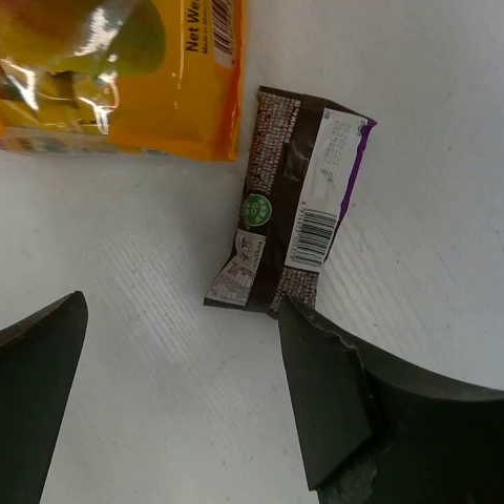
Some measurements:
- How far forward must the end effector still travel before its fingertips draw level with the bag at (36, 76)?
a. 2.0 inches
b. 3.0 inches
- b
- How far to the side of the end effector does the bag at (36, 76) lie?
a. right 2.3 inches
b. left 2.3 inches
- b
